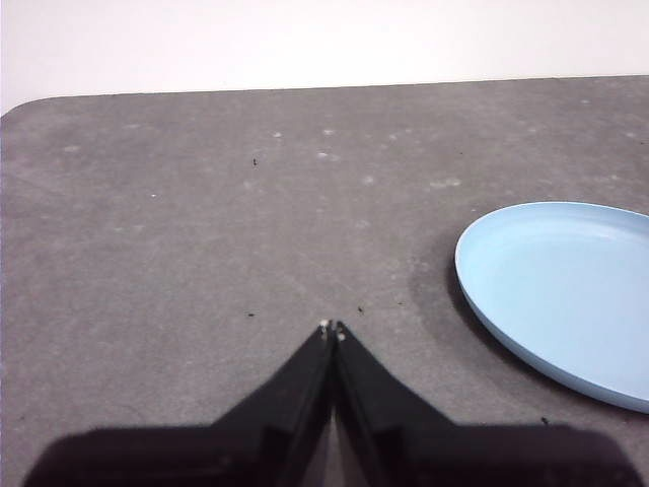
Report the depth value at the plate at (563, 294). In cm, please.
31.8 cm
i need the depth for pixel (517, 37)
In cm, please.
75.1 cm
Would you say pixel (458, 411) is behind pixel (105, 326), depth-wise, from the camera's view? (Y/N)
N
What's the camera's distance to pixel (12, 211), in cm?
41.2 cm
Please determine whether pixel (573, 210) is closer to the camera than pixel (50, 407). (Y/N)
N
